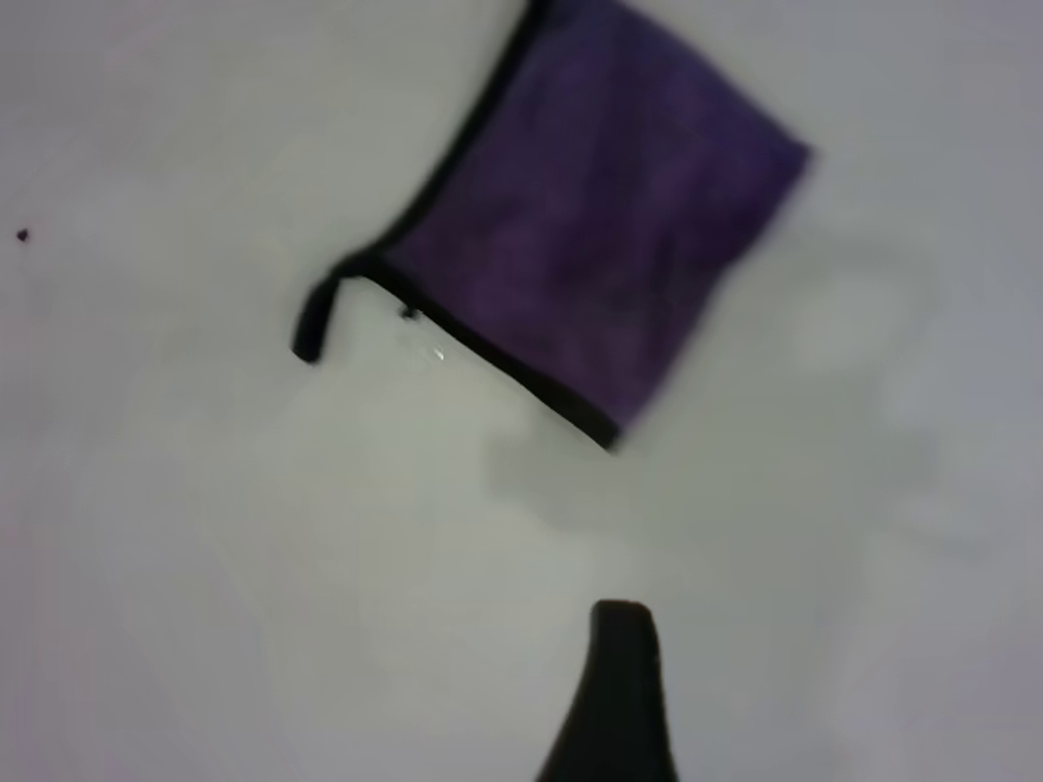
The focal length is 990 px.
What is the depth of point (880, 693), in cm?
36.5
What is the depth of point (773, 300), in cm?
35.4
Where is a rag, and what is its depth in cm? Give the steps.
Position in the image: (595, 219)
Endpoints: (442, 162), (684, 345)
Span in the image = sqrt((684 - 442)^2 + (345 - 162)^2) = 303 px
Real span ≈ 10.7 cm
Depth = focal length * real span / span in the image = 990 * 10.7 / 303 = 35.0 cm
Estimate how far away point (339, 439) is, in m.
0.356
